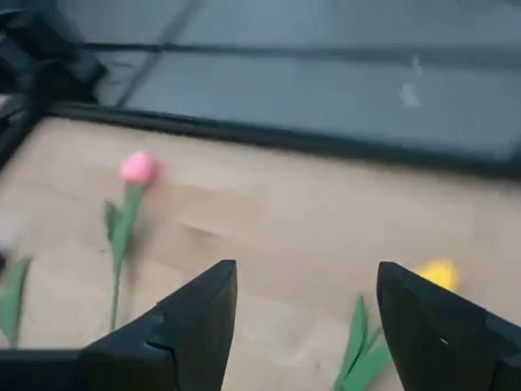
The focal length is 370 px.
The gap between the jaw tips and the long leaf at x=10, y=299 is about 437 millimeters.
Along the tool axis, the pink tulip at x=138, y=168 sits beyond the tool tip by 322 millimeters.
The side of the gripper that the pink tulip at x=138, y=168 is on is the left.
